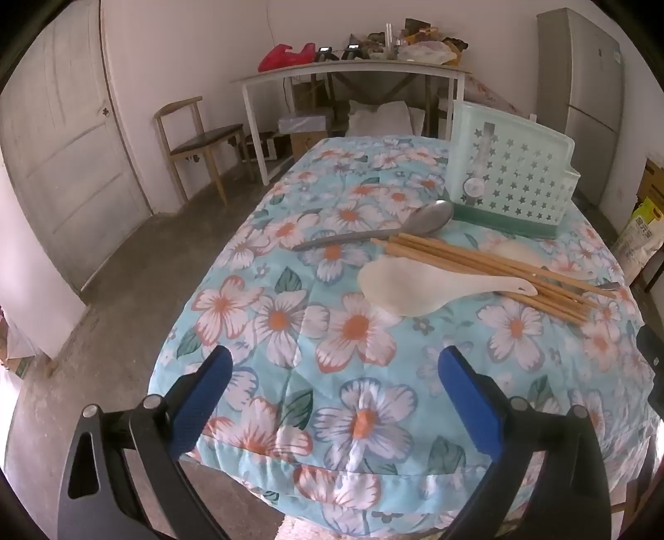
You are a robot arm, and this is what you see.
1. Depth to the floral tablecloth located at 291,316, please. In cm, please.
20.5
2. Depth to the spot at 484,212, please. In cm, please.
26.0
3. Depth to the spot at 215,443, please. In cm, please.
14.2
